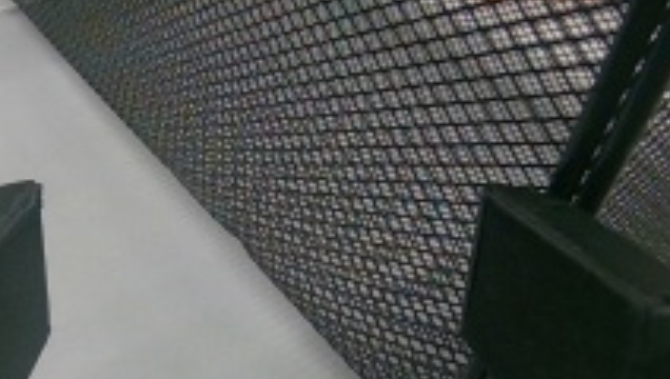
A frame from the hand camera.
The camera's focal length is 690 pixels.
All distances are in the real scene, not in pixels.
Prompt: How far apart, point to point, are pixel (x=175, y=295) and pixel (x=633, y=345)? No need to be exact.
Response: 14 centimetres

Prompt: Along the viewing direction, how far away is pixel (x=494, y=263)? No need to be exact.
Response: 10 centimetres

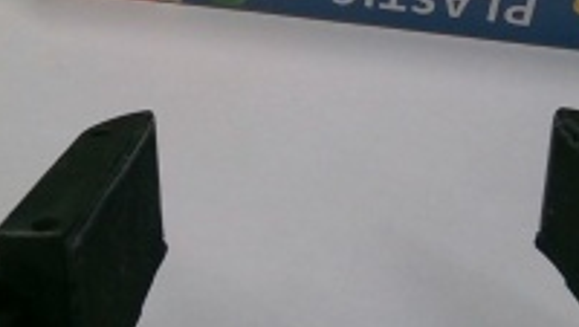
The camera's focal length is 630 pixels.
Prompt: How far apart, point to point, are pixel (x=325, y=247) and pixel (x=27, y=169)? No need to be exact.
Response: 10 centimetres

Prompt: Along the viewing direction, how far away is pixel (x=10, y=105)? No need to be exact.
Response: 24 centimetres

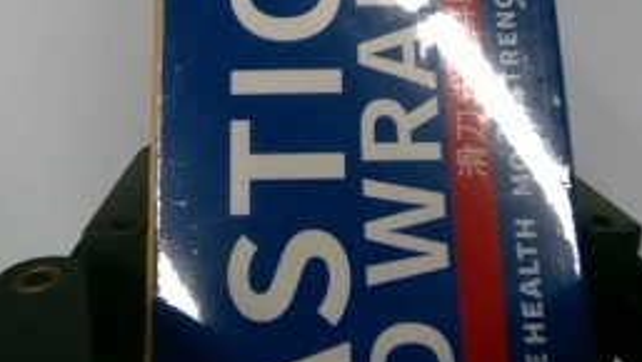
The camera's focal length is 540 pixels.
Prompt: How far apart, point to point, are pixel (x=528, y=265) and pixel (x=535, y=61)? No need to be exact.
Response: 3 centimetres

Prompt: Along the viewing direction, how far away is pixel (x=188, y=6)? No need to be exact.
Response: 7 centimetres

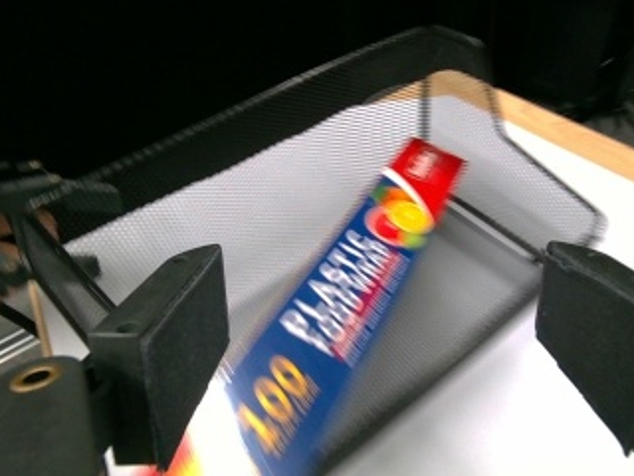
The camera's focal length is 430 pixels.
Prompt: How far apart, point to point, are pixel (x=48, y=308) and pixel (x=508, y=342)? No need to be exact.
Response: 39 centimetres

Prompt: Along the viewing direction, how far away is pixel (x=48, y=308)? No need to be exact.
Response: 40 centimetres

